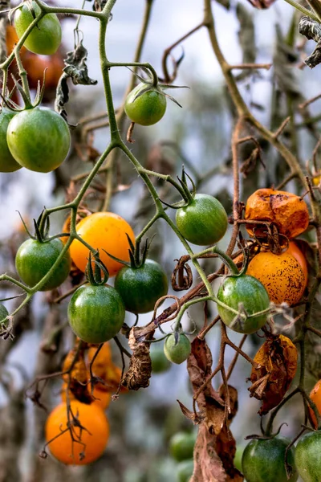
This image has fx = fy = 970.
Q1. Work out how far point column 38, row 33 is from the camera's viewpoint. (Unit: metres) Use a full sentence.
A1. From the lens, point column 38, row 33 is about 0.43 metres away.

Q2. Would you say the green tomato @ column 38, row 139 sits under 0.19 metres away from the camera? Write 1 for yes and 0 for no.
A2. 0

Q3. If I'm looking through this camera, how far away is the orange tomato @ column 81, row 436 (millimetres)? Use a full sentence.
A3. The orange tomato @ column 81, row 436 has a depth from the camera of 511 millimetres.

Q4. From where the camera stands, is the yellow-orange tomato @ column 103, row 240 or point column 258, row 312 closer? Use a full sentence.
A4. When the yellow-orange tomato @ column 103, row 240 and point column 258, row 312 are compared by distance to the camera, the closer is point column 258, row 312.

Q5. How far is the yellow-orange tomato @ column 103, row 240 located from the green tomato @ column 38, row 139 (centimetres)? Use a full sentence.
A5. In the real scene, the yellow-orange tomato @ column 103, row 240 and the green tomato @ column 38, row 139 are separated by 7 centimetres, point to point.

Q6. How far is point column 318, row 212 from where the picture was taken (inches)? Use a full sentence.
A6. Seen from the camera, point column 318, row 212 lies at a depth of 18 inches.

